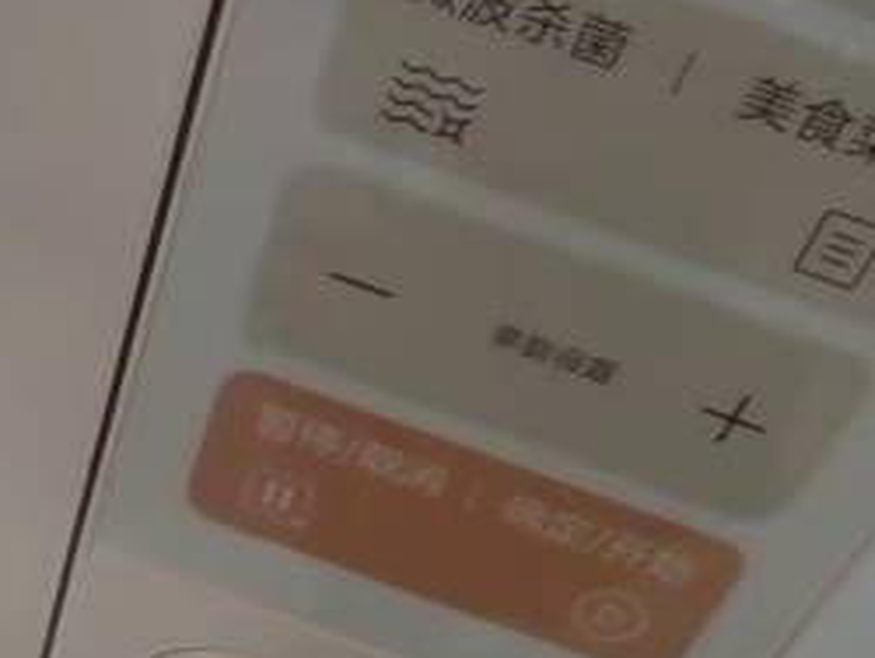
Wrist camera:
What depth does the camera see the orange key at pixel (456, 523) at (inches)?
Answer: Estimated at 5.9in.
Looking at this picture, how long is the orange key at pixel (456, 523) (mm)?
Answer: Roughly 59mm.
